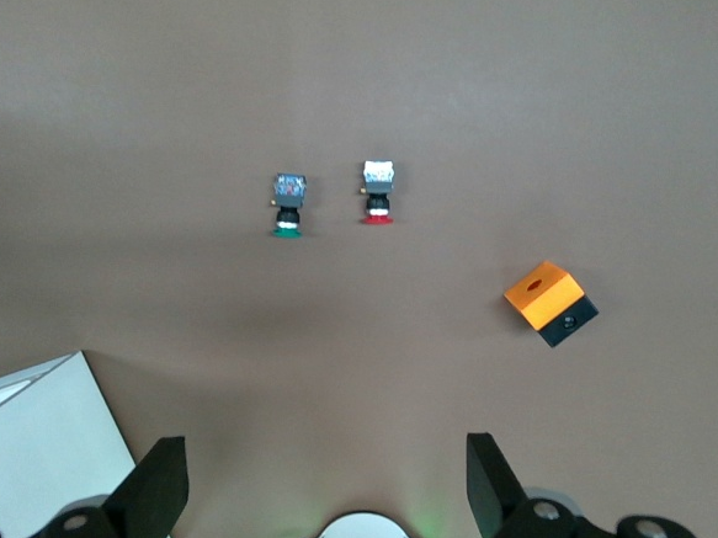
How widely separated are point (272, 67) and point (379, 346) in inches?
15.29

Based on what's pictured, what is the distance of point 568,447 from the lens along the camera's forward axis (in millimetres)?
697

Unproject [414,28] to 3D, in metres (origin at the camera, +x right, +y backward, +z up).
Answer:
(0.067, -0.568, 0.288)

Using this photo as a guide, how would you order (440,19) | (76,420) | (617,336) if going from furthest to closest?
(617,336)
(76,420)
(440,19)

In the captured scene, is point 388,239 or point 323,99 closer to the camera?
point 323,99

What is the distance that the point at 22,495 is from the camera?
0.50 metres

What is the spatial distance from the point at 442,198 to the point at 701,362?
437 mm

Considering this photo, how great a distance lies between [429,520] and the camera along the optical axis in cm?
73.0

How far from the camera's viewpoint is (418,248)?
2.068ft

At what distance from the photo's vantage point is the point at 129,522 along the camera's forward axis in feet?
0.37

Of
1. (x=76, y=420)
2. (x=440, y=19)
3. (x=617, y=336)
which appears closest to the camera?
(x=440, y=19)

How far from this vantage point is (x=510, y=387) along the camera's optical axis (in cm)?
67.5

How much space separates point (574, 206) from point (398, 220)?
0.23 metres

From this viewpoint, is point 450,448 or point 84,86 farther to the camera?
point 450,448

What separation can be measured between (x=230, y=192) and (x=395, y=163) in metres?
0.22

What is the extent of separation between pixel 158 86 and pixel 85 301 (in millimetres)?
306

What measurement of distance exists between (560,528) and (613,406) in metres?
0.68

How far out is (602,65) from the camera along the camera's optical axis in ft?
1.88

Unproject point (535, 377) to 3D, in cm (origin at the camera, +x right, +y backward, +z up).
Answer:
(24.9, -67.2, -15.3)

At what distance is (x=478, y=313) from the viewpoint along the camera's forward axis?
0.65m

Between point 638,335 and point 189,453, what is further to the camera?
point 189,453

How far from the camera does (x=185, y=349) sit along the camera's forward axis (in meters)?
0.67

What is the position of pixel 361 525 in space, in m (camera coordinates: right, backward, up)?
(0.004, -0.700, -0.379)
